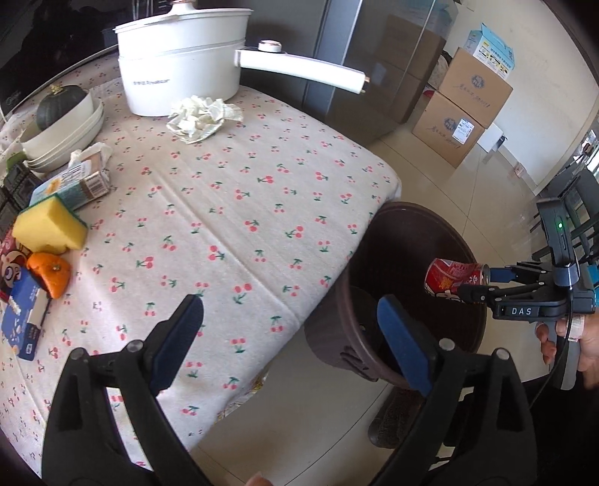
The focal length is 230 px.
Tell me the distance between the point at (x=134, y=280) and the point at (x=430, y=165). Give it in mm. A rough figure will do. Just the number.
1154
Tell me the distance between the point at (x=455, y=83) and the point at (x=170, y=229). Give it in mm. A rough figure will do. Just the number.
1282
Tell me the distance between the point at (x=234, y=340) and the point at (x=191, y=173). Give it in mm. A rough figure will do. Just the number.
186
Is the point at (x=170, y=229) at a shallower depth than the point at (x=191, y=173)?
yes
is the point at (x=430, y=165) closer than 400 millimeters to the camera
no
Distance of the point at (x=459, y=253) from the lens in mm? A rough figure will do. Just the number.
300
